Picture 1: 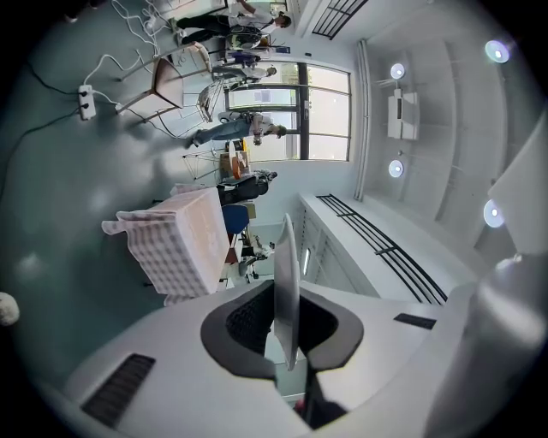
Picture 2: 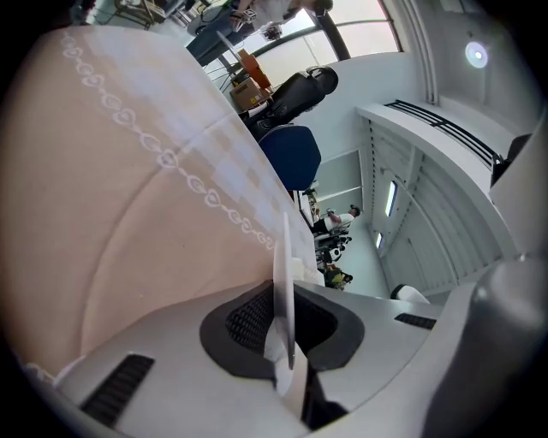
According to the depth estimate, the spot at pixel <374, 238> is 4.47 m from the camera.
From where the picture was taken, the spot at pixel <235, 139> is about 0.17 m away.
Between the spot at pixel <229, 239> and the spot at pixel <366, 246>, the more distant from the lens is the spot at pixel <366, 246>.
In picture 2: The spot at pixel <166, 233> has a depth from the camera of 0.07 m.
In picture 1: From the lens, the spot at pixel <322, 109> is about 3.36 m away.
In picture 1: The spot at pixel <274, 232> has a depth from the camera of 5.02 m.
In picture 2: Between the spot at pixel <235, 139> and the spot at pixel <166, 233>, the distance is 0.16 m.
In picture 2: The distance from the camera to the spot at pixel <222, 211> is 0.12 m.
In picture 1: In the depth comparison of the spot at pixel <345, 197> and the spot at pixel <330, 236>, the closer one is the spot at pixel <330, 236>.
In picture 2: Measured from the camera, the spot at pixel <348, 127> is 2.54 m away.
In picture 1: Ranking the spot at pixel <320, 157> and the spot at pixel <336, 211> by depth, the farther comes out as the spot at pixel <320, 157>.
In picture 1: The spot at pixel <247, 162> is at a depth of 3.48 m.
